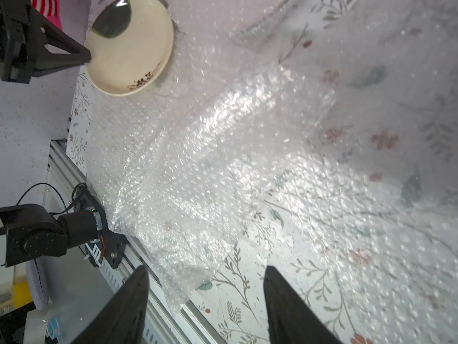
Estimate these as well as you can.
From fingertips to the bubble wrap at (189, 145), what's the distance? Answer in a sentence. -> The bubble wrap at (189, 145) lies roughly 7.6 inches from the fingertips.
